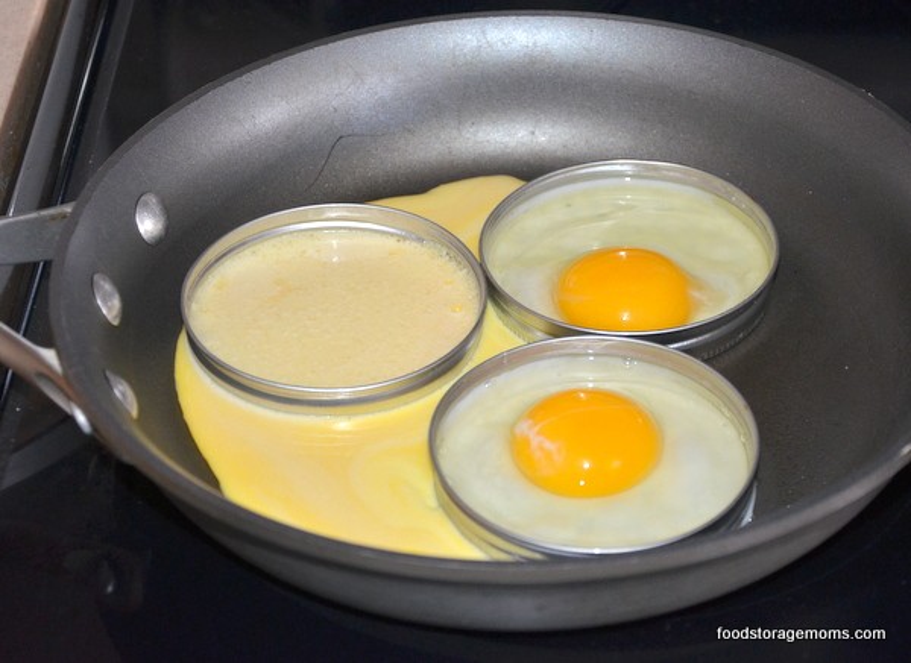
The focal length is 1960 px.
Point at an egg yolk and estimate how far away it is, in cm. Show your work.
Position in the image: (585, 443)
Edge pixels: (512, 443), (661, 443)
Size in the image = 661 - 512 = 149 px
True size: about 4.0 cm
Distance from the camera = focal length * true size / size in the image = 1960 * 4.0 / 149 = 52.6 cm
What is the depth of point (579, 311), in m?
0.58
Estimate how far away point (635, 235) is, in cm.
61.6
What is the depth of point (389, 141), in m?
0.65
